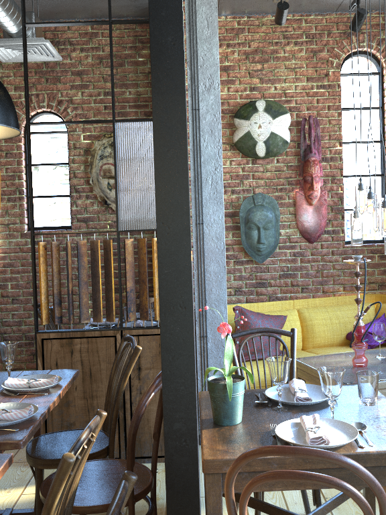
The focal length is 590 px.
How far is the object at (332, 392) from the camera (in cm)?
206.3
